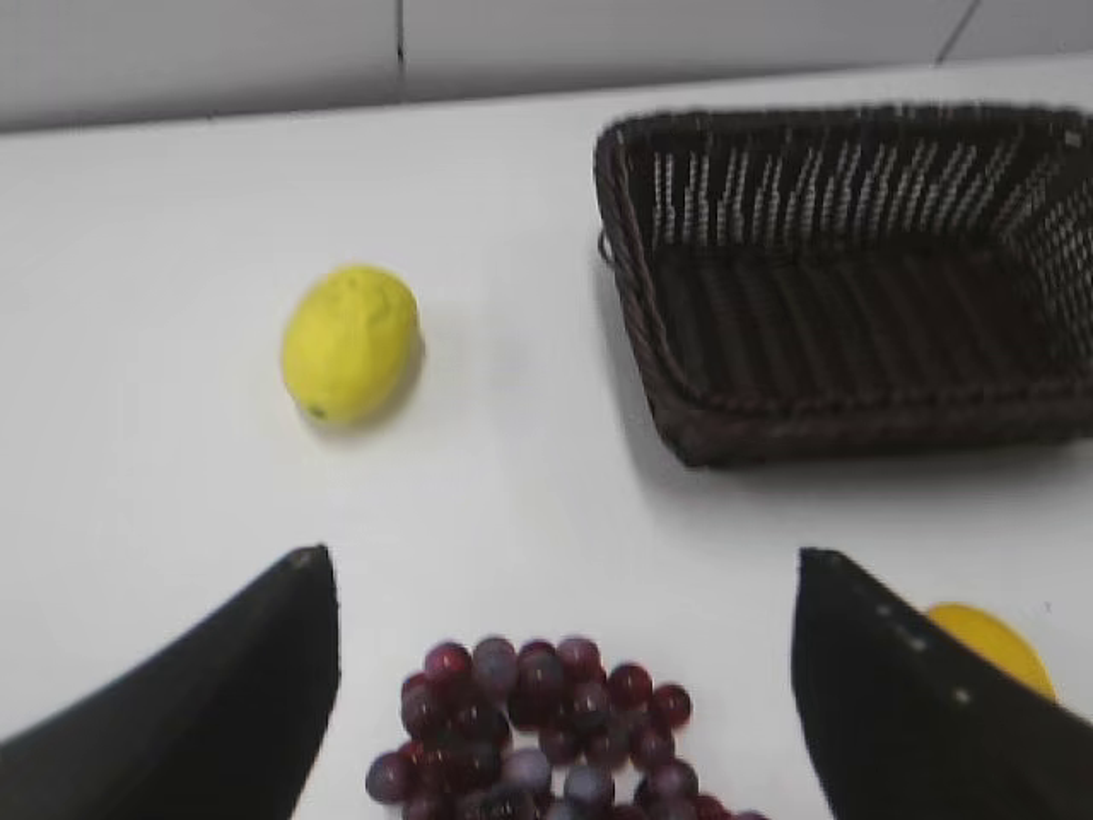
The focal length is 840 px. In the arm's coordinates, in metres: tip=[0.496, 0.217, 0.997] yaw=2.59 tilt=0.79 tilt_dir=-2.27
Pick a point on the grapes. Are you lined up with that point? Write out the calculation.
Grapes: pixel (547, 737)
Where the gripper would land, going straight down: (474, 698)
Error right in the image: about 0.026 m
Error up in the image: about -0.012 m
Image right, in the arm's axes = (cos(yaw), sin(yaw)) = (cos(2.59), sin(2.59)) = (-0.852, 0.524)
Image up, in the arm's axes = (-sin(yaw), cos(yaw)) = (-0.524, -0.852)
Move = error right * image right + error up * image up = 0.026 * (-0.852, 0.524) + (-0.012) * (-0.524, -0.852) = (-0.016, 0.024) m
Target = tip + move = (0.496, 0.217) + (-0.016, 0.024) = (0.480, 0.241) m
Length of the move = sqrt((-0.016)^2 + 0.024^2) = 0.029 m
Lined up (within 0.02 m)? 0.029 >= 0.02, so no
